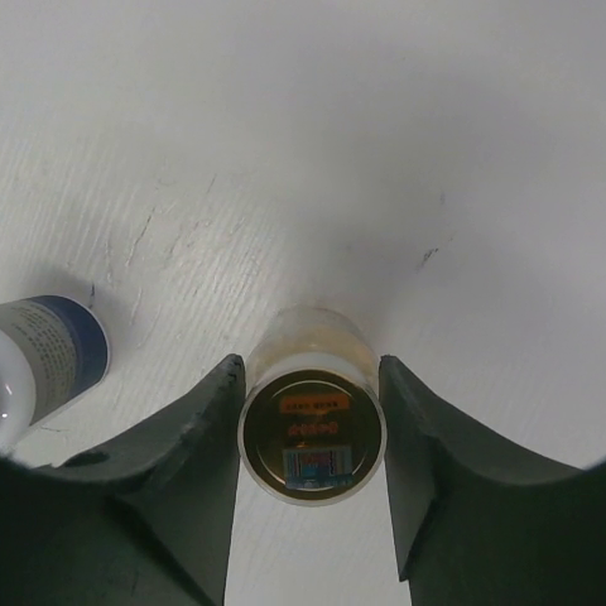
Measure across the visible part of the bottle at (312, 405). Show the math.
Physical size ≈ 3.5 cm
Opposite edges: (245, 405), (379, 405)
Apparent size = 379 − 245 = 134 px
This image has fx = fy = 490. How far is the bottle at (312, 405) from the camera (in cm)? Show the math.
Depth = focal length × physical size / apparent size = 490 × 3.5 / 134 = 12.8 cm
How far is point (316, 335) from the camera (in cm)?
15.4
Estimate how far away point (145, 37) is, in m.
0.206
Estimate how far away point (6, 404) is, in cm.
15.4
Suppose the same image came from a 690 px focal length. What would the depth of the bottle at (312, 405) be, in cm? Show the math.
Depth = focal length × physical size / apparent size = 690 × 3.5 / 134 = 18.0 cm
